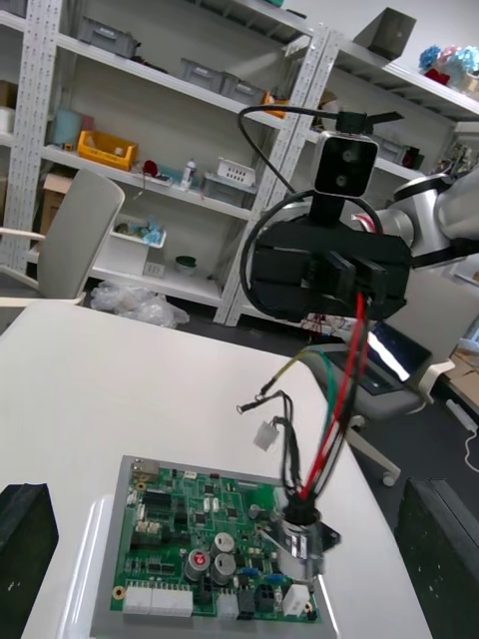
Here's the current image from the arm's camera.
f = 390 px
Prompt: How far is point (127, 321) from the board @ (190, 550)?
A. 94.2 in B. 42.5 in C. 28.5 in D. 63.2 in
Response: C.

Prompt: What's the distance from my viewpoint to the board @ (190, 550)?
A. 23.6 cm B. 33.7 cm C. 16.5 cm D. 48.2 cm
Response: B.

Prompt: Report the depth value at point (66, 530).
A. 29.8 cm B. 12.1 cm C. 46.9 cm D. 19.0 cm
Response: C.

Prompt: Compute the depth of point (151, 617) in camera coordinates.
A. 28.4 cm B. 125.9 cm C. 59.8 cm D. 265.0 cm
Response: A.

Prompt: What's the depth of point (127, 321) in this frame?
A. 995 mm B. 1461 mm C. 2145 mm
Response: A.

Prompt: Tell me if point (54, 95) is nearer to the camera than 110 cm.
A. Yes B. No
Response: B.

